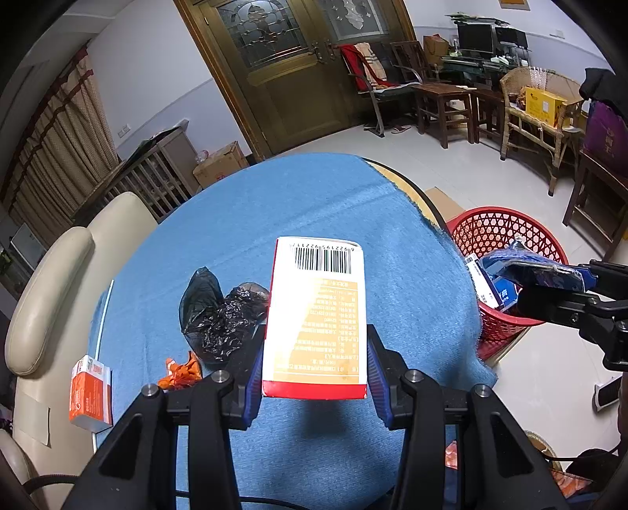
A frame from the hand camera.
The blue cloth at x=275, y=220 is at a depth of 43.9 cm.
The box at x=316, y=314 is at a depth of 10.5 cm.
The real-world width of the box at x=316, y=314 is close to 4.4 cm.
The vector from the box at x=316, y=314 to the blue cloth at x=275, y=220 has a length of 35.9 cm.
